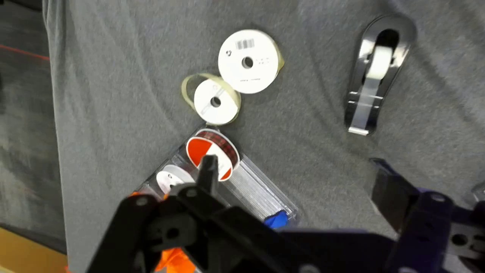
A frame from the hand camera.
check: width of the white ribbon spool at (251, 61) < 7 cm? nope
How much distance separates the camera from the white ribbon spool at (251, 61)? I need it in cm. Depth: 46.6 cm.
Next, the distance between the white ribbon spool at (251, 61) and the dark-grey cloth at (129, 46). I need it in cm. I'd say 24.2 cm.
